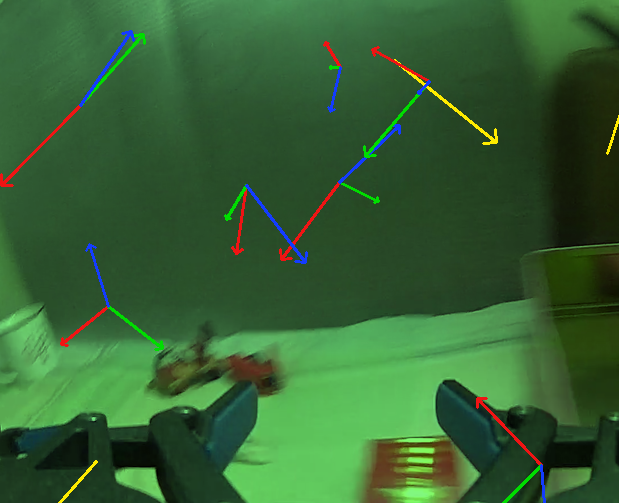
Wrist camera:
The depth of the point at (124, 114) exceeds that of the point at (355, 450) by 6.4 inches.
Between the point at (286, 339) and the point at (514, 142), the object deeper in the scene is the point at (286, 339).
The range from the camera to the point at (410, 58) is 13.9 inches.
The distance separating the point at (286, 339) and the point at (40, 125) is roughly 17.6 inches.
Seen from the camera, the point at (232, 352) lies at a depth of 18.3 inches.
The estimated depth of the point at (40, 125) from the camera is 18.9 inches.
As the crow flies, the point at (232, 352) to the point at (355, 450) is 9.0 inches.
